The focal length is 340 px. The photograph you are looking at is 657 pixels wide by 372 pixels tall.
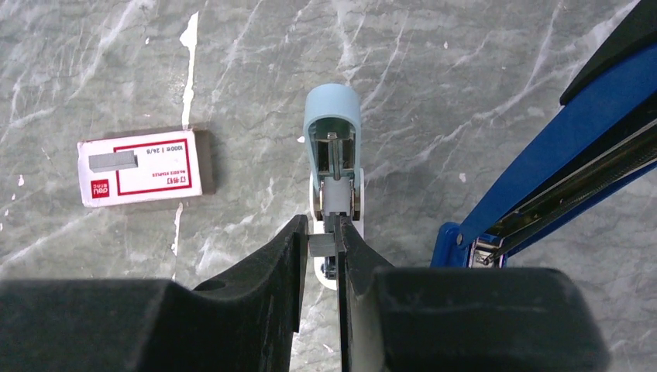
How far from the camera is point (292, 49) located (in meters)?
0.195

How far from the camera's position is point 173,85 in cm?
19.8

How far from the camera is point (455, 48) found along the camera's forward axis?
18.9 cm

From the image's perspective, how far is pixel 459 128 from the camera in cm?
18.9

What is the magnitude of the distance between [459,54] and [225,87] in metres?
0.136

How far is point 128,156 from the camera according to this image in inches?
7.20

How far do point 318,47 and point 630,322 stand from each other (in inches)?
9.09

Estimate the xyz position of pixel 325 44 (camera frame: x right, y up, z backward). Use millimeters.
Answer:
(-5, 81, -194)

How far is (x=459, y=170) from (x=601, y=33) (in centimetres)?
11.0

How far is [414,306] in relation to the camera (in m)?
0.033

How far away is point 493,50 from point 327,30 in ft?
0.312

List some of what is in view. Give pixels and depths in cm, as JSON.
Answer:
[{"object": "blue stapler", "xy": [542, 167], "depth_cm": 11.0}, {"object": "red-and-white staple box", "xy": [139, 168], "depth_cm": 18.2}]

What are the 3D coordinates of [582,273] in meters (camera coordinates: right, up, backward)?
(0.137, -0.050, -0.184)

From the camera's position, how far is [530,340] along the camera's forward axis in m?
0.031

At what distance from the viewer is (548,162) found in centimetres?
10.7

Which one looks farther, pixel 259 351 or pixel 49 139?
pixel 49 139

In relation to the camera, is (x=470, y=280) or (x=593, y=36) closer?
(x=470, y=280)

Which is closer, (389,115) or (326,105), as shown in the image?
(326,105)
